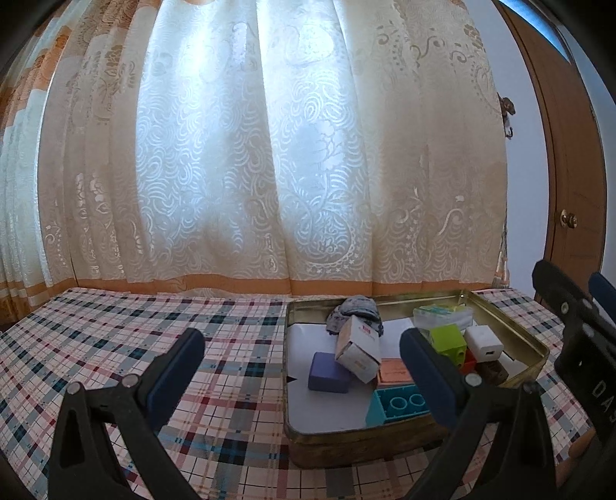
Give me the direct distance from the spot at (282,229) to the spot at (201,225). Use centimetres. Format: JSON -> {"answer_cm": 16}
How far is the spot at (247,245) beyond the spot at (291,459) as seen from the camera? Use centimetres. Format: JSON -> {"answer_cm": 26}
Which is further off, the spot at (201,377) or the spot at (201,225)? Format: JSON -> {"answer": "spot at (201,225)"}
For this image, determine the depth of the spot at (458,111). Use centimetres. Format: JSON -> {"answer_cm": 28}
